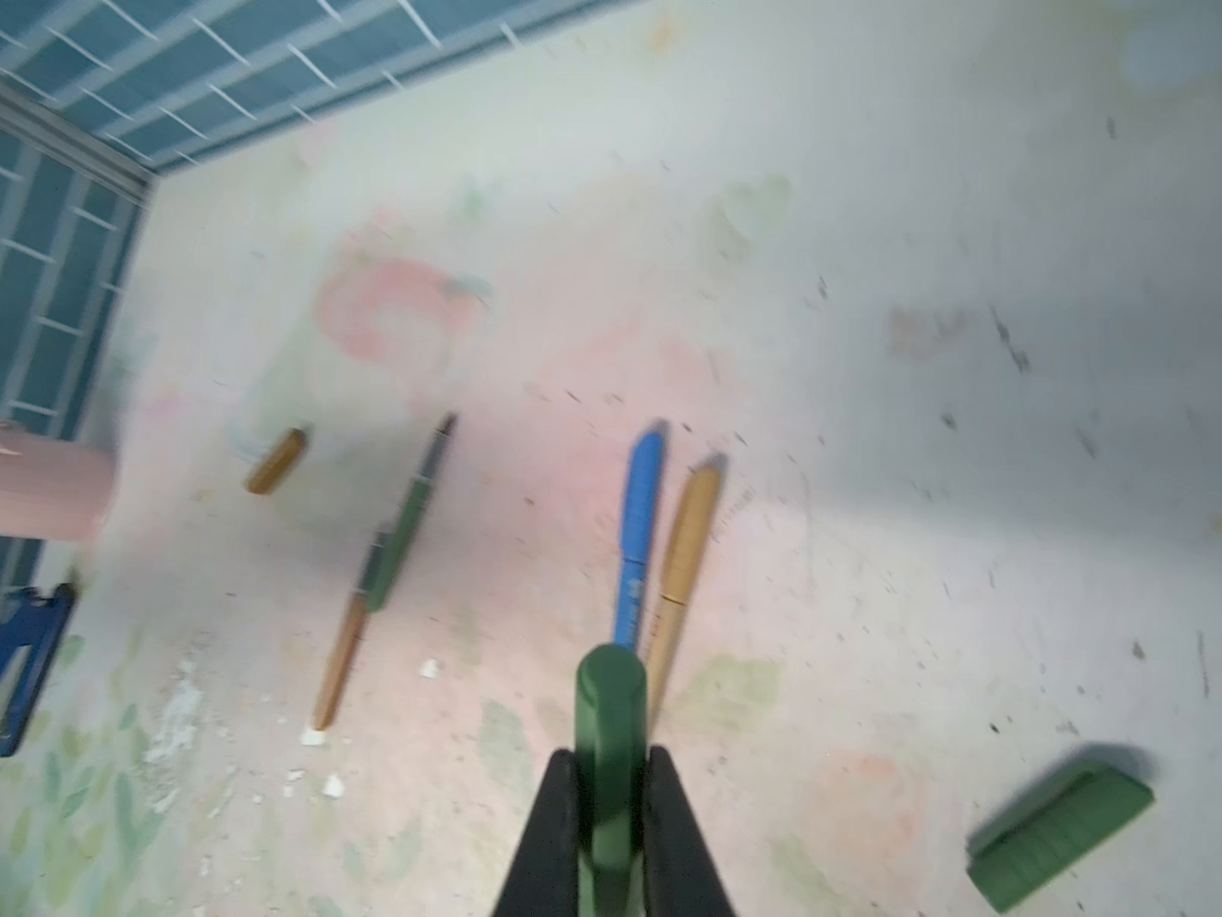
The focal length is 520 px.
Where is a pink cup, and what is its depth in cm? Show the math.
Pixel: (3, 482)
Endpoints: (1, 534), (10, 422)
Apparent size = sqrt((10 - 1)^2 + (534 - 422)^2) = 112 px
True size ≈ 9.3 cm
Distance = focal length * true size / apparent size = 520 * 9.3 / 112 = 43.2 cm
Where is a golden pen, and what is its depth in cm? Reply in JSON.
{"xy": [700, 491], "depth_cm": 23.3}
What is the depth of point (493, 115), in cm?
36.4
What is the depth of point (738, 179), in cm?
26.8
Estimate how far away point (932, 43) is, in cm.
23.9
